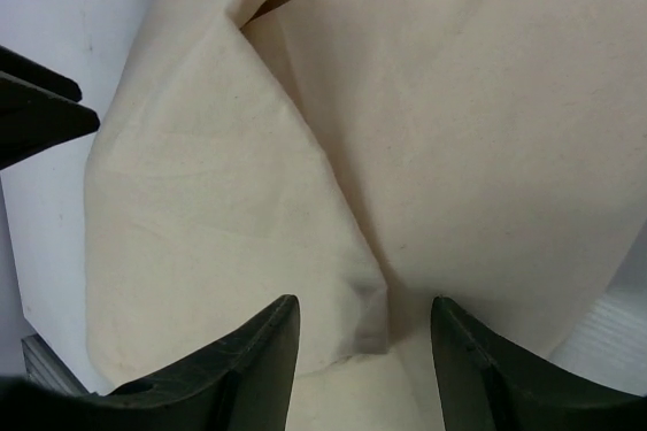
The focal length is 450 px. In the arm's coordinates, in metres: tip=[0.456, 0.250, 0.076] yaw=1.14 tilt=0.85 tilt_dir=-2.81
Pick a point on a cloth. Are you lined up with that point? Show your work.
Cloth: pixel (483, 117)
Going straight down, the gripper lands at: (408, 273)
Gap right in the image ≈ 0.021 m
Gap up in the image ≈ 0.057 m
Image right, in the arm's axes = (cos(yaw), sin(yaw)) = (cos(1.14), sin(1.14)) = (0.418, 0.909)
Image up, in the arm's axes = (-sin(yaw), cos(yaw)) = (-0.909, 0.418)
Move = gap right × image right + gap up × image up = 0.021 × (0.418, 0.909) + 0.057 × (-0.909, 0.418) = (-0.043, 0.043) m
Target = tip + move = (0.456, 0.250) + (-0.043, 0.043) = (0.413, 0.293) m
Length of the move = √((-0.043)² + 0.043²) = 0.061 m
Lined up (within 0.02 m)? 0.061 ≥ 0.02, so no
